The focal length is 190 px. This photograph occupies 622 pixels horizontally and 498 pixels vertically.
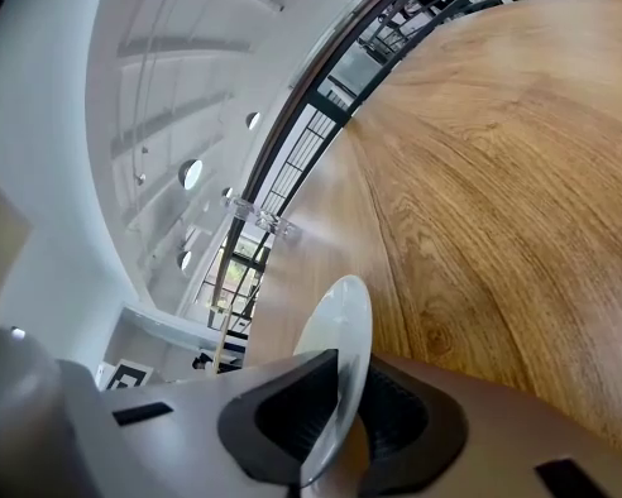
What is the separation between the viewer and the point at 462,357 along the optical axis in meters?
0.068

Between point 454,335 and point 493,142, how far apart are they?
0.469ft

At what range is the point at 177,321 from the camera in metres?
2.766

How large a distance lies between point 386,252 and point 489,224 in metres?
0.087

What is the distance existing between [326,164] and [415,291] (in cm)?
52.0

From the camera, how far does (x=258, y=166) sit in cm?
89.6

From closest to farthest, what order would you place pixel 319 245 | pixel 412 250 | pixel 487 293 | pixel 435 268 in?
pixel 487 293, pixel 435 268, pixel 412 250, pixel 319 245

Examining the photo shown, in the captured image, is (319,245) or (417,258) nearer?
(417,258)

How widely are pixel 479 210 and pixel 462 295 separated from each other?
0.057m

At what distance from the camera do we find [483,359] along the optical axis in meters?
0.058

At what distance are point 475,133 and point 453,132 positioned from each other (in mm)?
30

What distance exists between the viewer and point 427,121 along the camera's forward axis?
0.587ft

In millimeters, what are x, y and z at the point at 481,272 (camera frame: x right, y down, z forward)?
(91, 12, 77)

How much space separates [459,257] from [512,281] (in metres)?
0.035

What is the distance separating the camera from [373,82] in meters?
0.572

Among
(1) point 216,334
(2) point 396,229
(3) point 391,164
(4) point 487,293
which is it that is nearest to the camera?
(4) point 487,293

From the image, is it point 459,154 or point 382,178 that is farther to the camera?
point 382,178

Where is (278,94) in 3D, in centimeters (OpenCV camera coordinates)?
(-104.8, -426.4, 457.1)

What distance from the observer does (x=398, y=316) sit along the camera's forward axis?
0.117 meters

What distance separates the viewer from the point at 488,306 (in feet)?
0.220

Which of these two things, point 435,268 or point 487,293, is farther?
point 435,268

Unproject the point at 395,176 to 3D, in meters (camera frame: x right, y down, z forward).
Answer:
(0.092, -0.084, 0.195)

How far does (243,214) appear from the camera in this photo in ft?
1.924
